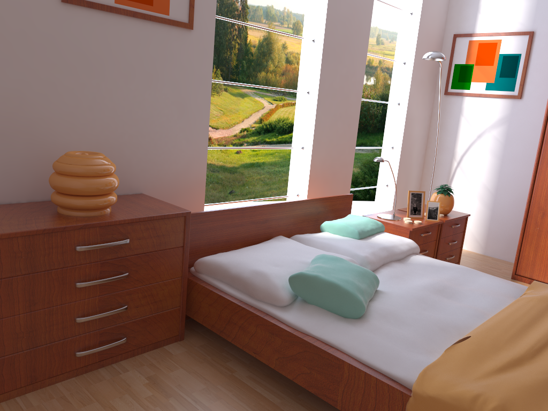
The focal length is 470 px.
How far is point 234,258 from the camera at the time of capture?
7.32ft

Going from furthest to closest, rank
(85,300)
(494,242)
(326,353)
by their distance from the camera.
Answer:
(494,242) → (85,300) → (326,353)

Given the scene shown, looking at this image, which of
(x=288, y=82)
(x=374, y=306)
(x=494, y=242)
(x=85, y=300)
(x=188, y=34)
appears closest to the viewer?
(x=85, y=300)

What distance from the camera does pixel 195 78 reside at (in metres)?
2.45

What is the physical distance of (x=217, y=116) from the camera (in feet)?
16.8

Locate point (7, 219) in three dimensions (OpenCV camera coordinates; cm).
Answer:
(-97, 5, 173)

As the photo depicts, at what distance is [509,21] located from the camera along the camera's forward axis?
3.82 metres

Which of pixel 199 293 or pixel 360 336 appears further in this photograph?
pixel 199 293

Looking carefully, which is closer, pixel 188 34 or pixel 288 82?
pixel 188 34

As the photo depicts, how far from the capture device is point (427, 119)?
169 inches

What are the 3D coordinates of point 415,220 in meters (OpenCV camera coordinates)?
(0.97, 0.10, 3.24)

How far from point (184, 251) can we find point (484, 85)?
10.2ft

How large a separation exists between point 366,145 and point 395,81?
2.09 meters

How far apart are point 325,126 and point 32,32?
1931 mm

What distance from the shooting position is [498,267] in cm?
379

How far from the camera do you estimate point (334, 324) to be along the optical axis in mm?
1821

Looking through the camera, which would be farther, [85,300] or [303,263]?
[303,263]

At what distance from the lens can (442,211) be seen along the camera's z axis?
3.47 metres

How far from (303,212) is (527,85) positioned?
2.26 metres

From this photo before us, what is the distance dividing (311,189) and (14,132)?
1934mm

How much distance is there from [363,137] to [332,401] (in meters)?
4.77

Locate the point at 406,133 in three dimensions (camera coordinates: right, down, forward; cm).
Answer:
(114, -62, 409)

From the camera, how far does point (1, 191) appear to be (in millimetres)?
1910
